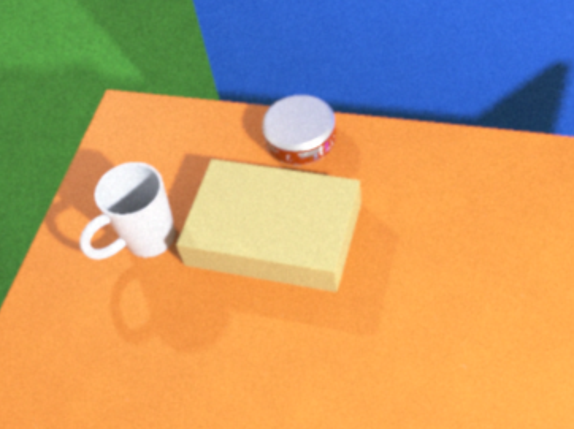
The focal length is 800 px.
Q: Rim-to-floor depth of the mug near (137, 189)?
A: 8.1cm
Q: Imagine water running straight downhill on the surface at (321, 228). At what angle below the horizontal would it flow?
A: 0°
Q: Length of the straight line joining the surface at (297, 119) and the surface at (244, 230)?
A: 16.6cm
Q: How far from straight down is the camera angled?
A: 36°
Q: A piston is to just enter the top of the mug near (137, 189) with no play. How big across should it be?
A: 6.6cm
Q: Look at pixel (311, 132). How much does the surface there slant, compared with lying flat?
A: 1°
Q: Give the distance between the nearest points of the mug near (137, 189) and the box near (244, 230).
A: 2.1cm
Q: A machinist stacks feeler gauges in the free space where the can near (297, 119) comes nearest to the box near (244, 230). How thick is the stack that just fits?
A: 3.6cm
